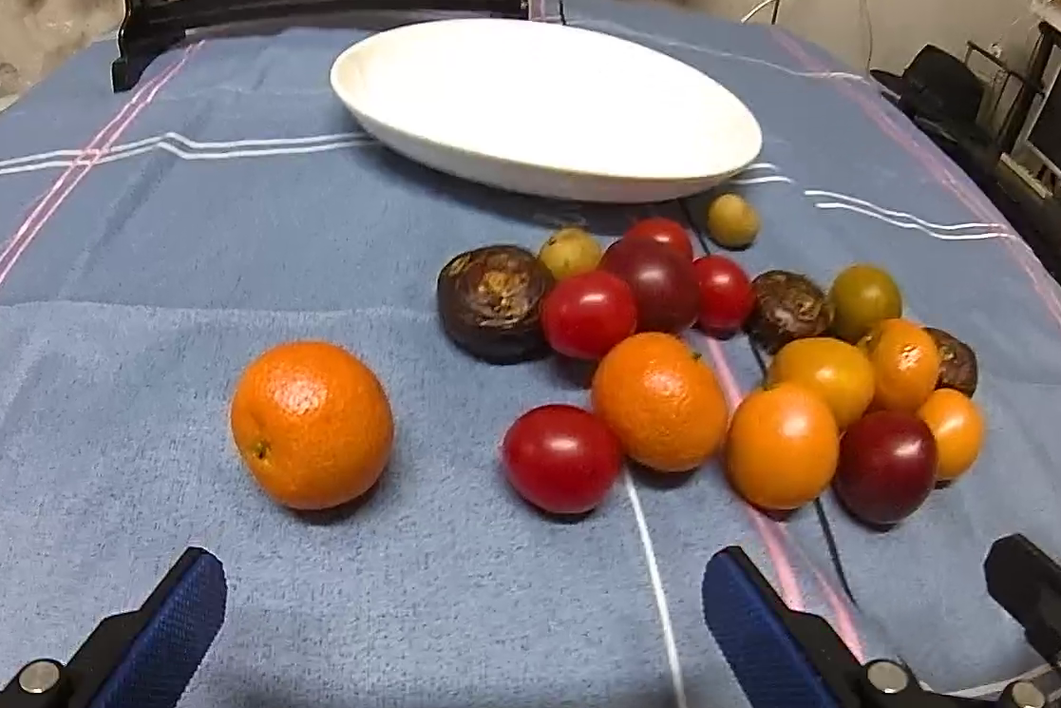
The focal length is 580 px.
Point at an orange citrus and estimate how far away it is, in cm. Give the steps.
Location: (310, 415)
Endpoints: (278, 346), (347, 501)
Size in pixels = √((347 - 278)² + (501 - 346)²) = 170 px
True size ≈ 4.4 cm
Depth = focal length × true size / size in pixels = 580 × 4.4 / 170 = 15.0 cm
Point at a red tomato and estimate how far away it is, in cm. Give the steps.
Location: (563, 458)
Endpoints: (512, 425), (608, 489)
Size in pixels = √((608 - 512)² + (489 - 425)²) = 115 px
True size ≈ 3.2 cm
Depth = focal length × true size / size in pixels = 580 × 3.2 / 115 = 16.1 cm
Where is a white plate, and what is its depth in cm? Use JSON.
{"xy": [526, 106], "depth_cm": 34.0}
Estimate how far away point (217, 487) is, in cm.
16.5
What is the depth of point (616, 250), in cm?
20.1
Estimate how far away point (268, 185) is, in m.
0.271
